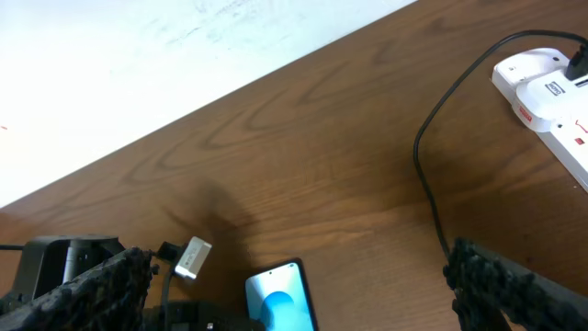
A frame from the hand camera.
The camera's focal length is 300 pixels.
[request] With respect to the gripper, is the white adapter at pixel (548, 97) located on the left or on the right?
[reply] Right.
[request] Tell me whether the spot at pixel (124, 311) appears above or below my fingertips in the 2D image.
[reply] Below.
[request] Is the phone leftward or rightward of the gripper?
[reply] Left.
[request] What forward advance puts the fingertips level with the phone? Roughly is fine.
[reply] 19 cm.
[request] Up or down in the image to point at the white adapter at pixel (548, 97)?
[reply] Up.
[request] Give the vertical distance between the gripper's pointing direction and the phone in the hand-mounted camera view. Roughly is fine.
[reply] 22 cm down.
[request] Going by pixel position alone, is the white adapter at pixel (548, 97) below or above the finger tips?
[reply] Above.
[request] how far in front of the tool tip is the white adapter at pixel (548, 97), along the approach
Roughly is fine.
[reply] 21 cm.
